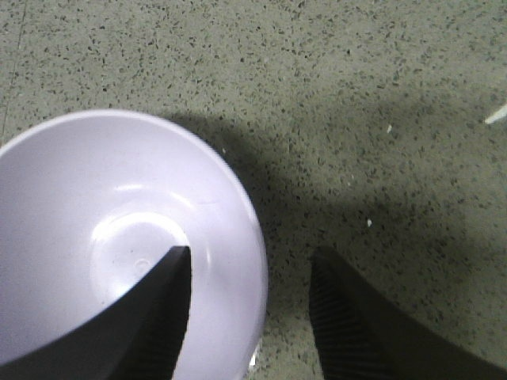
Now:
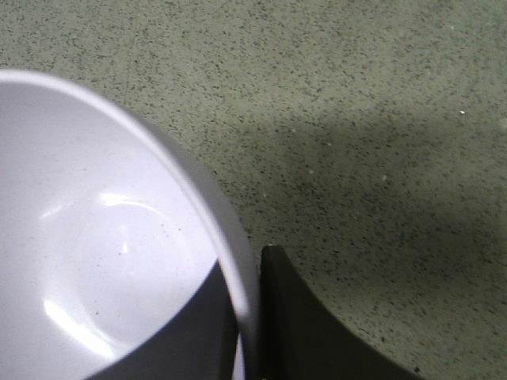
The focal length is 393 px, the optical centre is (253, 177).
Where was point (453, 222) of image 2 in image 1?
[480, 190]
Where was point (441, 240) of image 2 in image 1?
[463, 215]
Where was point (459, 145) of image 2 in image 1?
[489, 86]
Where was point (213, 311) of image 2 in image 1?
on the gripper
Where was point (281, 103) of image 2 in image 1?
[250, 22]
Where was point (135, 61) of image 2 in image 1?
out of view
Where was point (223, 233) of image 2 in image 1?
moved
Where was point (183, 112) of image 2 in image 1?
[109, 30]
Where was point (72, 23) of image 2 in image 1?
out of view
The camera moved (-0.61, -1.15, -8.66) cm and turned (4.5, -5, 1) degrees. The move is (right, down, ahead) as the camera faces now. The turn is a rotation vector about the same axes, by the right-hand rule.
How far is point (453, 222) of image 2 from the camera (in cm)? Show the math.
In image 1: (480, 190)
Lens distortion: small
With the camera's turn undone = (480, 190) rotated by (-4.5, 5, -1) degrees = (530, 218)
Disparity in x = 530 - 453 = 77 px
Pixels from centre = 530 - 253 = 277 px
Depth = (focal length × move right - pixels from centre × move ahead) / disparity = (393 × (-0.61) - 277 × (-8.66)) / 77 = (-239.73 - (-2398.82)) / 77 = 2159.09 / 77 = 28.0 cm
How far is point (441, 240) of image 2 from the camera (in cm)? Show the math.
In image 1: (463, 215)
Lens distortion: small
With the camera's turn undone = (463, 215) rotated by (-4.5, 5, -1) degrees = (513, 245)
Disparity in x = 513 - 441 = 72 px
Pixels from centre = 513 - 253 = 260 px
Depth = (focal length × move right - pixels from centre × move ahead) / disparity = (393 × (-0.61) - 260 × (-8.66)) / 72 = (-239.73 - (-2251.6)) / 72 = 2011.87 / 72 = 27.9 cm
